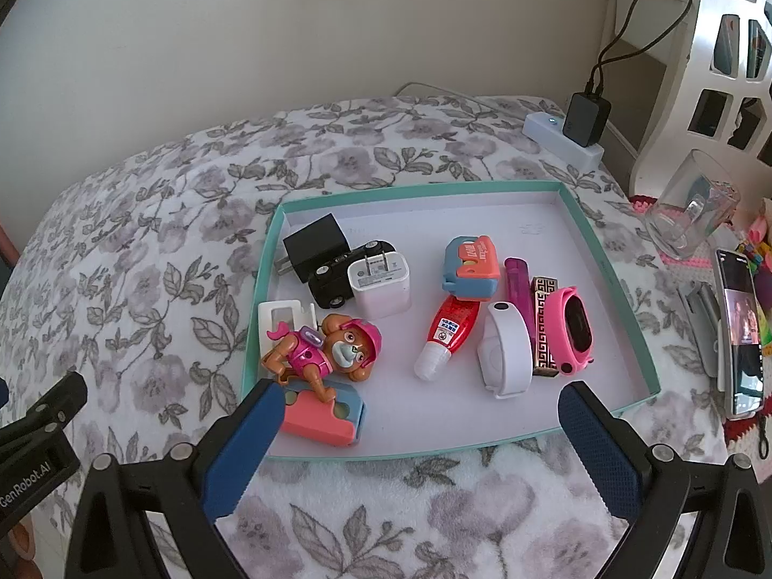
The real-world width of the red glue bottle near 453,322 is close to 24 mm.
The z-distance from the camera to the red glue bottle near 453,322 is 232 mm.
